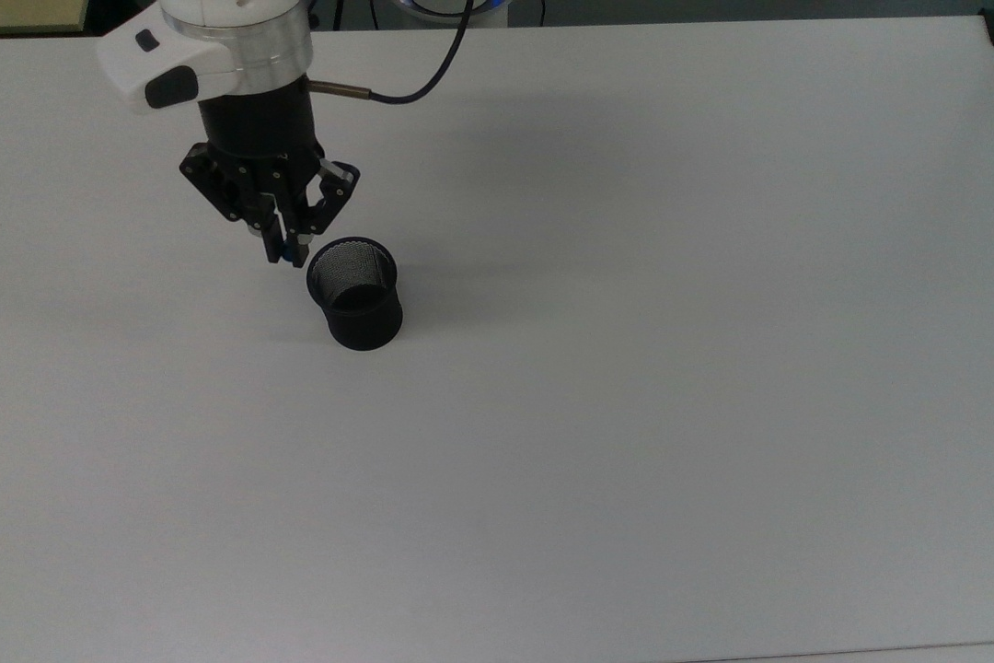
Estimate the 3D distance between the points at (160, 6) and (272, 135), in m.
0.10
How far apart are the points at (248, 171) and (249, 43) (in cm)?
12.3
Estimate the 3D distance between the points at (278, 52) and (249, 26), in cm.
2.6
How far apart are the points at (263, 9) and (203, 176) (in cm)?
17.4
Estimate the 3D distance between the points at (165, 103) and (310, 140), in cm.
10.9
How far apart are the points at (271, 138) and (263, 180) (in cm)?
6.4
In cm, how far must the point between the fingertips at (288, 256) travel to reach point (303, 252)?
2.3
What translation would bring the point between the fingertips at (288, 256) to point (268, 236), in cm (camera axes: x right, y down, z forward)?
-0.8, -1.4, -2.9
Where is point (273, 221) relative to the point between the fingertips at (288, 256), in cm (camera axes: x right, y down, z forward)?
-0.5, -2.6, -2.5
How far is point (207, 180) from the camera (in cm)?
62.1
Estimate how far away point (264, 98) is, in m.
0.54
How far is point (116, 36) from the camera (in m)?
0.51
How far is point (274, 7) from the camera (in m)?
0.49
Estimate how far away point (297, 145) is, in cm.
57.5
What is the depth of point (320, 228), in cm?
63.8
